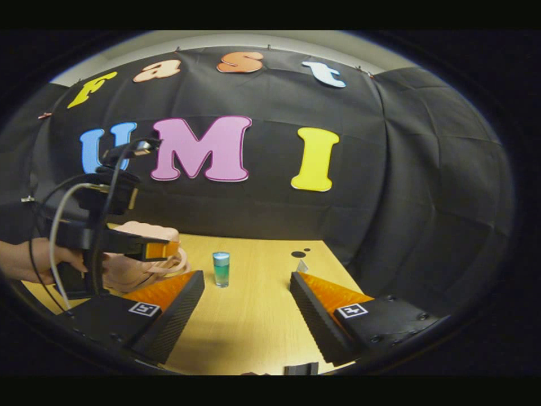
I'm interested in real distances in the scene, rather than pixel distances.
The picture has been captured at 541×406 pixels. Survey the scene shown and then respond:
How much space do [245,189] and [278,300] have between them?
421 mm

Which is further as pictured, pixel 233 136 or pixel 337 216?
pixel 337 216

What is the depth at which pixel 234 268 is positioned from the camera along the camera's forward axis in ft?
1.56

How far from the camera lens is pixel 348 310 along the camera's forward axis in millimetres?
65

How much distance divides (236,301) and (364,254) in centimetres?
70.3

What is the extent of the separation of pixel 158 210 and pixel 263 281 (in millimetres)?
516

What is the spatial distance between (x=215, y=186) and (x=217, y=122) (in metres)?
0.26

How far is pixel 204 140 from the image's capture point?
509 mm

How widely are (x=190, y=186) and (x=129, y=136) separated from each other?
38.1 cm

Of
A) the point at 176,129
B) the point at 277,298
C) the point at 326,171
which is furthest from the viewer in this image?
the point at 326,171

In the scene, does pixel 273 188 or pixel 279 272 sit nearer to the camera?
pixel 279 272

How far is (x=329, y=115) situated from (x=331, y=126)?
56 mm

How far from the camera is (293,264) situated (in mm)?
526

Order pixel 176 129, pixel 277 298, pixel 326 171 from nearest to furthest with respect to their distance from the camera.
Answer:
pixel 277 298
pixel 176 129
pixel 326 171

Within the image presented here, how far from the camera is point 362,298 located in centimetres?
8.2

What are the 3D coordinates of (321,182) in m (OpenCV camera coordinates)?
(0.196, -0.088, 0.626)

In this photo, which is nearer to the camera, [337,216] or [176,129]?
[176,129]

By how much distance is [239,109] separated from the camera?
491mm

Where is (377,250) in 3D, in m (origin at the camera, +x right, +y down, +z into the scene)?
(0.540, 0.237, 0.666)

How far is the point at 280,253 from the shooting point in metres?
0.60

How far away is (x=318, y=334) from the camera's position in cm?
6.5

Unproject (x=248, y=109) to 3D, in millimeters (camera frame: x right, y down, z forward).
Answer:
(-58, -367, 496)

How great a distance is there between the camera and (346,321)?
55 mm
